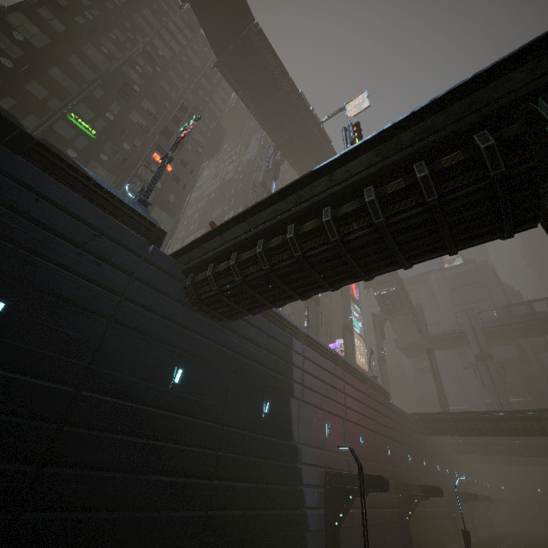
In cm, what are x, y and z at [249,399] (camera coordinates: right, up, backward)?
(-122, -628, -1373)

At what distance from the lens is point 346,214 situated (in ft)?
26.5

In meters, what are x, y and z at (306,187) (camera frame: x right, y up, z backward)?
(1.06, 2.84, -9.03)

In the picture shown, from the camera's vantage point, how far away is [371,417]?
24.1 metres

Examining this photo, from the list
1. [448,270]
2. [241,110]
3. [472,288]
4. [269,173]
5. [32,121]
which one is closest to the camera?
[32,121]

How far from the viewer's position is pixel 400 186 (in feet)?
23.7

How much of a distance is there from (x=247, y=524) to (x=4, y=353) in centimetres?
1089

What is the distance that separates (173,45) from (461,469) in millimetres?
78716

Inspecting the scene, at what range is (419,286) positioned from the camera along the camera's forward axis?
71.7m

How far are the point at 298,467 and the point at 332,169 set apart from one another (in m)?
15.0

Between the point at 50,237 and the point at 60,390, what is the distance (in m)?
4.71

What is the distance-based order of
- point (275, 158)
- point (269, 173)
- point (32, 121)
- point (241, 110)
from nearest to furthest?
1. point (32, 121)
2. point (269, 173)
3. point (275, 158)
4. point (241, 110)

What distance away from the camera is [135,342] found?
1014 cm

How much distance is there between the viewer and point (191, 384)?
37.5ft

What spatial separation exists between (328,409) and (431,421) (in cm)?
2206

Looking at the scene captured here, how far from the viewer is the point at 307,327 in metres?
29.5

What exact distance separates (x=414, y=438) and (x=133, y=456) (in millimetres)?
33894

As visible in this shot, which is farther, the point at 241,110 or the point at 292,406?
the point at 241,110

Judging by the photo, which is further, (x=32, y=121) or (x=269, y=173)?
(x=269, y=173)

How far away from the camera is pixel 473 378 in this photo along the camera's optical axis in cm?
5228

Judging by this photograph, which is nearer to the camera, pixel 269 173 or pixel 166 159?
pixel 166 159

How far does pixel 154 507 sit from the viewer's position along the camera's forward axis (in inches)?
347

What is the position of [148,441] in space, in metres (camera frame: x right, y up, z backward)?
(-4.25, -5.68, -9.29)
